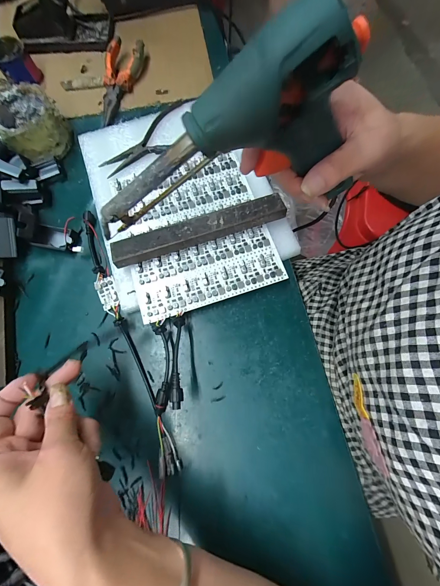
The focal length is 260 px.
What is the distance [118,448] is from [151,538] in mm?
110

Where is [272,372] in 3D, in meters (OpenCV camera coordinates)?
(0.059, 0.090, 0.289)

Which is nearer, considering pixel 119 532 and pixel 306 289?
pixel 119 532

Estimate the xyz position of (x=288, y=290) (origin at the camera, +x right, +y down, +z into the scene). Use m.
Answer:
(0.083, -0.002, 0.315)

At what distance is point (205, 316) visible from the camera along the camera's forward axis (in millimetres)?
309

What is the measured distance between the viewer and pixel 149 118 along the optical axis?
378 mm

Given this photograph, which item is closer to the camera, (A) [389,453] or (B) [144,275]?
(A) [389,453]

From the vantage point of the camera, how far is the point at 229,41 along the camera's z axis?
20.12 inches

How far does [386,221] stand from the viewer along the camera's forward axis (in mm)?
629

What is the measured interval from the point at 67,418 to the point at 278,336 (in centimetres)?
21.6

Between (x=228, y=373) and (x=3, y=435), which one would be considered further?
(x=228, y=373)

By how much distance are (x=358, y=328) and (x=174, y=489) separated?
9.37 inches

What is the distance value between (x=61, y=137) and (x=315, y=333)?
43.1cm

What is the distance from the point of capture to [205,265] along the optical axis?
1.019 feet

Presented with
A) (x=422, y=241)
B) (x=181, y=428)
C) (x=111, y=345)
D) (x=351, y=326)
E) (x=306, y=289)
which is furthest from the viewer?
(x=306, y=289)

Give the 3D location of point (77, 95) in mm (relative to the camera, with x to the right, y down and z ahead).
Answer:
(-221, -306, 406)

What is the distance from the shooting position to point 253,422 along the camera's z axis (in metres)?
0.272

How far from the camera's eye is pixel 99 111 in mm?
400

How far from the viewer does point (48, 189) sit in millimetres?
359

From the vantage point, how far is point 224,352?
0.298 metres

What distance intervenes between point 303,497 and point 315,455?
1.58 inches

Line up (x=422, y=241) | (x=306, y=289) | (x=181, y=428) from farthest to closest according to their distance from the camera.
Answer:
(x=306, y=289) → (x=181, y=428) → (x=422, y=241)

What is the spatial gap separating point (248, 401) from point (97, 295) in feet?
0.716
